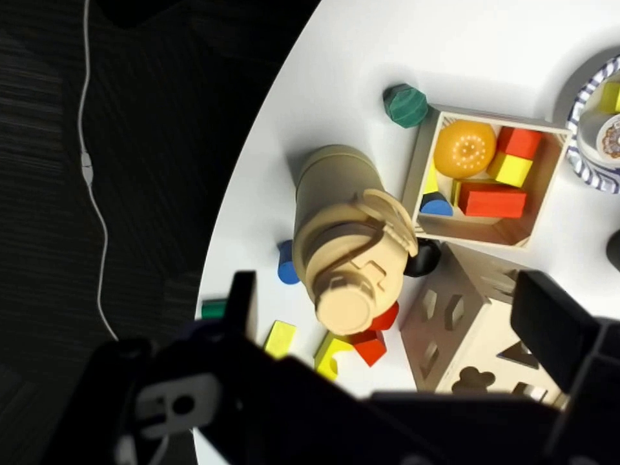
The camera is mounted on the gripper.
Relative to the camera, the lid at (345, 312) sits at a depth of 313 mm.
The upright beige bottle at (332, 197) sits 379 mm from the camera.
The 3D distance between the spot at (8, 200) and the lid at (345, 312) comes to 1381 mm.
From where the picture was taken, the spot at (395, 276) is about 328 mm away.
Comparing how far the spot at (381, 326) and the spot at (8, 200) are from the camera, the farther is the spot at (8, 200).
